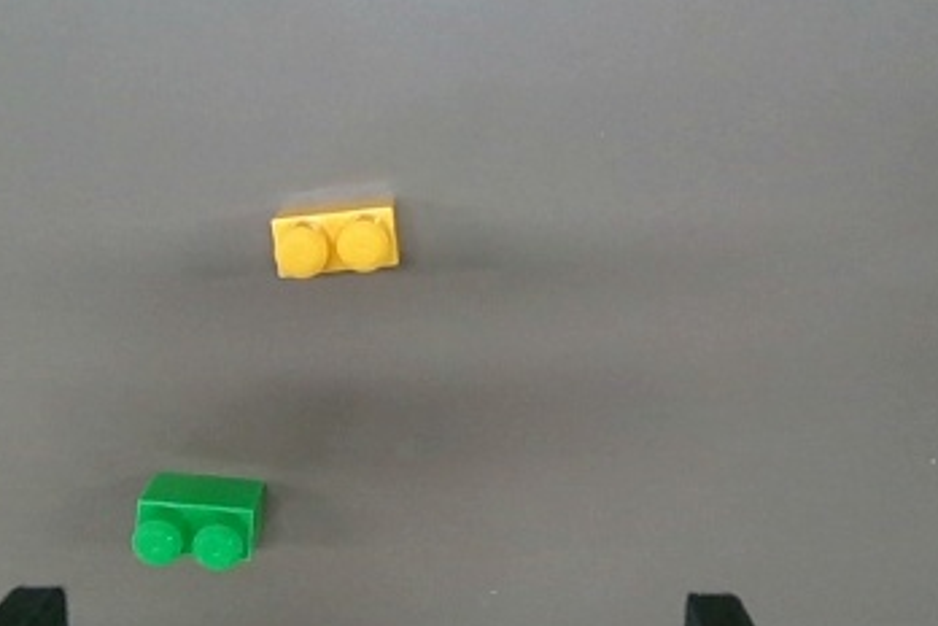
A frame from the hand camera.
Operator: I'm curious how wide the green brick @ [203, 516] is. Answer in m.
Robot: 0.064 m, roughly.
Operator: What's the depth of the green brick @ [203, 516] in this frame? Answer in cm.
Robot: It's about 55.9 cm away.
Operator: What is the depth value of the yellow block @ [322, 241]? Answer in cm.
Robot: Looks like 53.0 cm.
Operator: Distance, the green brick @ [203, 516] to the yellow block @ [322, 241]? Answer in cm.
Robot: Roughly 16.5 cm in a straight line.
